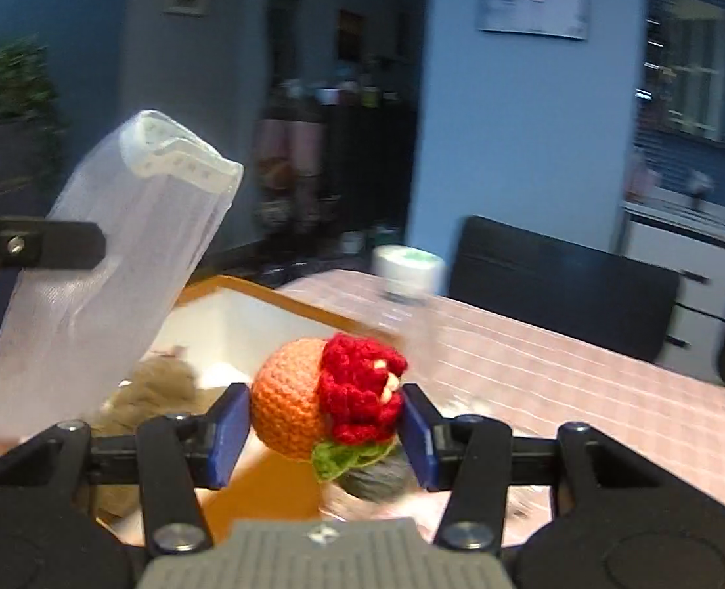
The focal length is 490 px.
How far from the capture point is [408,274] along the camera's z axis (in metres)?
0.266

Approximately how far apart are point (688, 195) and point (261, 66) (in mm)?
2412

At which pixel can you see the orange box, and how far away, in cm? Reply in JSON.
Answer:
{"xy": [268, 295], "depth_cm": 49.3}

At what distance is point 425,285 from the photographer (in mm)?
275

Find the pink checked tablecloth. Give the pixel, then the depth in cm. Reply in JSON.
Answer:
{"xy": [661, 398], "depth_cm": 55.5}

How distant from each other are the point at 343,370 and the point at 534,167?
1914 mm

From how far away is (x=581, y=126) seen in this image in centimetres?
168.5

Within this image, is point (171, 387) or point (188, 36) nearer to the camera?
point (171, 387)

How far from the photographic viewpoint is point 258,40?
2.520 m

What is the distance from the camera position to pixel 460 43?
182.8 cm

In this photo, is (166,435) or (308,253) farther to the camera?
(308,253)

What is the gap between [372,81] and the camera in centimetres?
356.7

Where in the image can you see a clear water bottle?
[407,295]

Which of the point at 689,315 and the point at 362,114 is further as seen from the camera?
the point at 362,114

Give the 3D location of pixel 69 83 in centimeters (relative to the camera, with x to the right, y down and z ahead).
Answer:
(-122.6, -89.0, 167.7)

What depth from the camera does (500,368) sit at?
61.3 centimetres

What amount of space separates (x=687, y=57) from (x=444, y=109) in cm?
125.2

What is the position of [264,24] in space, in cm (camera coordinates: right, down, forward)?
(-54.6, -156.5, 251.4)

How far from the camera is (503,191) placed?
1939 millimetres

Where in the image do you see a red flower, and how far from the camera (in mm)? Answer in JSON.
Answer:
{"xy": [327, 398], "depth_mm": 130}

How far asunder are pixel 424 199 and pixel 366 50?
1891mm
